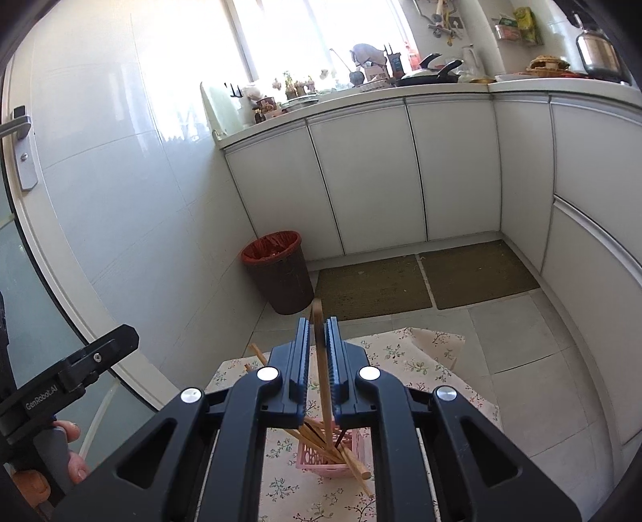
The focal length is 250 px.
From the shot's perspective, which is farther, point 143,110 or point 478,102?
point 478,102

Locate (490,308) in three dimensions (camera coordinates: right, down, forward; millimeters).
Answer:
(642, 158, 746)

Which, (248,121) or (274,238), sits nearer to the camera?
(274,238)

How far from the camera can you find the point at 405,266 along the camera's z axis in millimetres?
1119

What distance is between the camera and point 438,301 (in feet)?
2.86

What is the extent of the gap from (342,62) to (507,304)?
1576mm

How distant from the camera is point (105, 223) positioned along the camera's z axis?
0.44 metres

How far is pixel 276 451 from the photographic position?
0.34m

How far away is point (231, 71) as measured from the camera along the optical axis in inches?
42.76

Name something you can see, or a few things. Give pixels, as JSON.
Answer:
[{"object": "wooden chopstick", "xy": [321, 361]}]

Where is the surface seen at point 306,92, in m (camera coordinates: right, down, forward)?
(-0.065, -1.075, 1.271)

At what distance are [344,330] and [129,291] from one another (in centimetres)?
73.2

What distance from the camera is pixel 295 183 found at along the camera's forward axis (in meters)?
1.03

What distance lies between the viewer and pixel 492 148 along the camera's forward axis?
0.77 meters

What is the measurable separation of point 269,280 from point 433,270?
71.5 cm

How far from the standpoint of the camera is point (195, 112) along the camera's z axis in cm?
79.2

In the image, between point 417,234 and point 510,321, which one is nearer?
point 510,321

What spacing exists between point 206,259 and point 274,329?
1.353 ft
